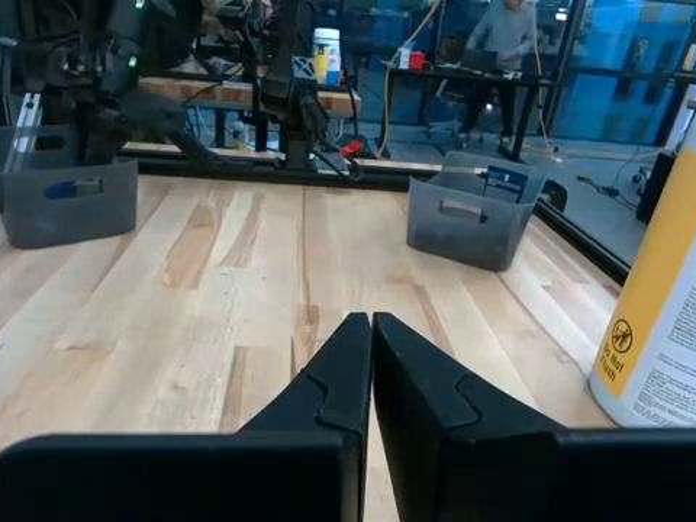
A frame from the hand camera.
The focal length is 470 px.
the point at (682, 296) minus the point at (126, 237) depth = -0.23 m
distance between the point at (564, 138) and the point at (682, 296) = 5.17 m
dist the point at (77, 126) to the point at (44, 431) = 0.36 m
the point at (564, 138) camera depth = 4.87 m
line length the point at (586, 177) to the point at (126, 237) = 4.63 m
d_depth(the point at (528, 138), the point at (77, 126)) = 4.39 m
